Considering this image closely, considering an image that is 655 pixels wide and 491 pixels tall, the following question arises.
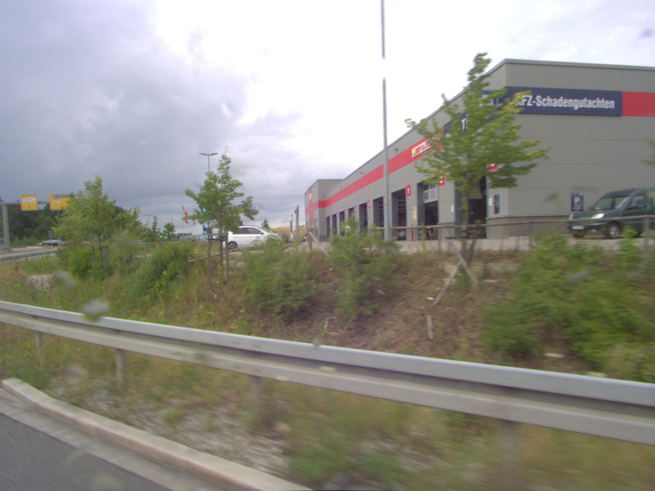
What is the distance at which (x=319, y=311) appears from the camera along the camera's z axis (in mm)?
11346

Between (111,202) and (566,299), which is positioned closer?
(566,299)

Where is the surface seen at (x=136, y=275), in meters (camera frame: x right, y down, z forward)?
(-7.90, 1.22, 16.79)

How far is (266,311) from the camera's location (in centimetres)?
1215

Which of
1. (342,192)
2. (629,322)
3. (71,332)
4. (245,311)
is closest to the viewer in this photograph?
(71,332)

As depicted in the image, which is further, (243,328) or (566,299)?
(243,328)

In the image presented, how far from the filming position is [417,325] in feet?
30.4

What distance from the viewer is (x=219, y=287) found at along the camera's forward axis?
46.8 feet

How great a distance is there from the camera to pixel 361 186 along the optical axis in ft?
129

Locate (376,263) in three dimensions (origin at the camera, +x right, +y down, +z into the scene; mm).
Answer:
(1290, 444, 10487)

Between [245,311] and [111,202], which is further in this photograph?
[111,202]

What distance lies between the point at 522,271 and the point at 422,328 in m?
2.43

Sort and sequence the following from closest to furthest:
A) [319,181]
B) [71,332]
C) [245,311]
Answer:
1. [71,332]
2. [245,311]
3. [319,181]

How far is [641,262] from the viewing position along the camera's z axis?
8.30 meters

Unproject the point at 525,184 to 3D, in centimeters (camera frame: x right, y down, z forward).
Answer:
(814, -242, 1642)

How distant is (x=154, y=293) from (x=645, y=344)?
15.0m

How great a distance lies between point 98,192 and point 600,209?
23.2 metres

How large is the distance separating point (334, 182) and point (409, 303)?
170 ft

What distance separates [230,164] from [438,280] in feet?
27.6

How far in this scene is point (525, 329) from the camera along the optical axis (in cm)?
686

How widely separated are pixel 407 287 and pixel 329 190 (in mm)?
50957

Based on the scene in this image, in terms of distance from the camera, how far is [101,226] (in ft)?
70.5

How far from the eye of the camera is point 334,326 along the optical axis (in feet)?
34.3
